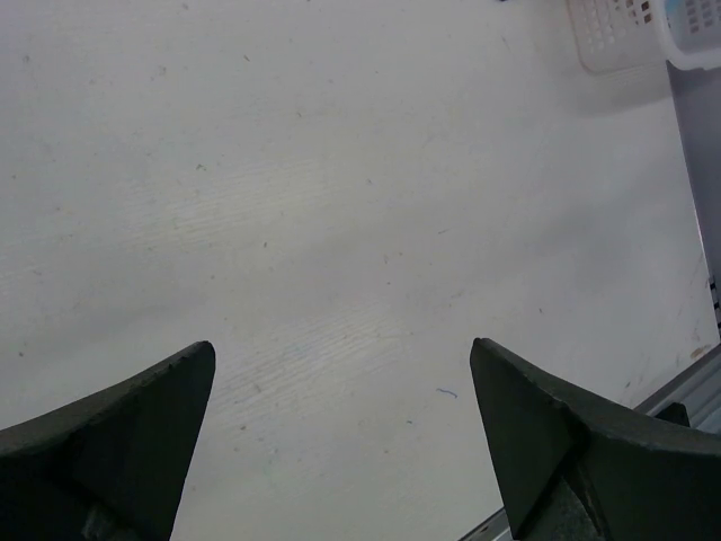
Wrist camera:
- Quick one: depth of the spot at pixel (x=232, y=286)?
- About 0.313 m
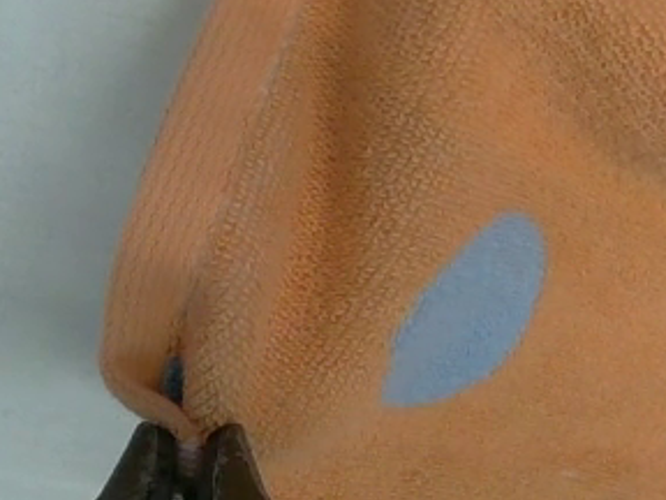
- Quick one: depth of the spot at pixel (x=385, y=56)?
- About 0.159 m
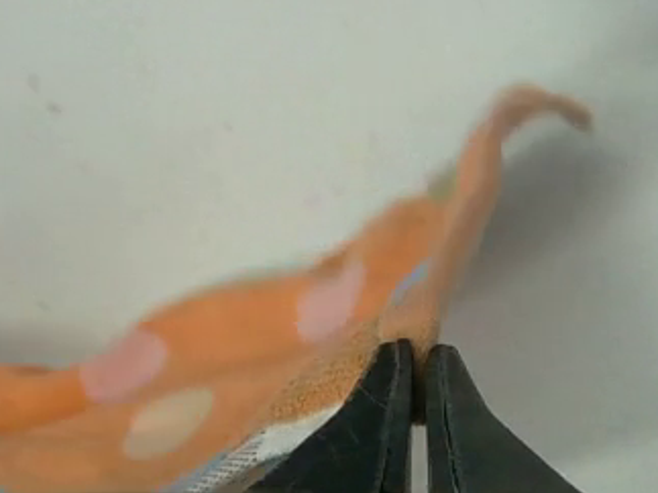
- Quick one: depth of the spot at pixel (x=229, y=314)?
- About 0.436 m
